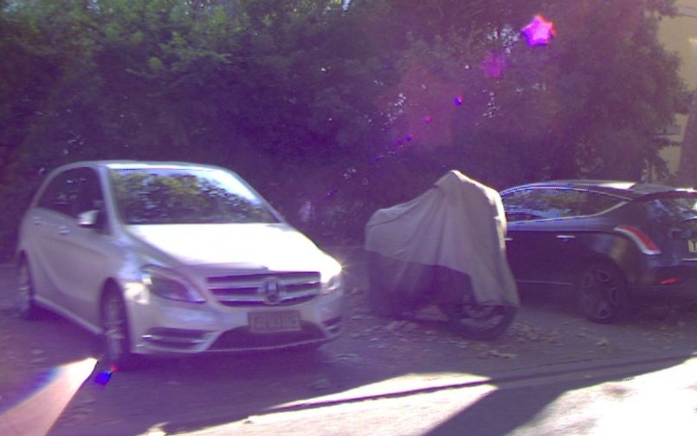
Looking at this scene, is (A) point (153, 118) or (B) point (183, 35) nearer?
(A) point (153, 118)

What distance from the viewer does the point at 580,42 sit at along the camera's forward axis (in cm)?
1603

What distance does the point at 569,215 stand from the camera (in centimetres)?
933

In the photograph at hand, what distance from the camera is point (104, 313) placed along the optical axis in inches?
254

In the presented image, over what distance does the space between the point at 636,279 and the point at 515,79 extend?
5.84m

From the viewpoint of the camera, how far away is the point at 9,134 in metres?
12.9

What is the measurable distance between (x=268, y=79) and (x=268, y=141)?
3.78 feet

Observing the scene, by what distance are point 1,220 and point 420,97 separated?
6.91 meters

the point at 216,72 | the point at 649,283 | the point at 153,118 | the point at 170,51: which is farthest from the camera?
the point at 216,72

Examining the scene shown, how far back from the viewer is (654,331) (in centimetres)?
829

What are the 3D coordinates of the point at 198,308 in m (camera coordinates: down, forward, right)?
(0.59, 5.95, -1.03)

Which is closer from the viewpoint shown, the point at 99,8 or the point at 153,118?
the point at 153,118

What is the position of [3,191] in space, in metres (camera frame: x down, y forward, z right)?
(-0.40, 13.01, -5.25)

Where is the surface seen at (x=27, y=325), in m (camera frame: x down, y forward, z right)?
(0.97, 8.20, -3.06)

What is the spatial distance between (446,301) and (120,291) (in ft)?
10.7

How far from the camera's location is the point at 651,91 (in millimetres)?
18002

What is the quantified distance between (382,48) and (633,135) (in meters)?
6.34

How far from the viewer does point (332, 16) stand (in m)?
15.7

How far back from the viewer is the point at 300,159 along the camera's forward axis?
1592 centimetres

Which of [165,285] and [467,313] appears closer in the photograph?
[165,285]

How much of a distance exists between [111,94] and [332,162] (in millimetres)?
4116

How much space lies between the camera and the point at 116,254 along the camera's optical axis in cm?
629

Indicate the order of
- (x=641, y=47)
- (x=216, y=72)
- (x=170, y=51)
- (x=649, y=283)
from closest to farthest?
1. (x=649, y=283)
2. (x=170, y=51)
3. (x=216, y=72)
4. (x=641, y=47)
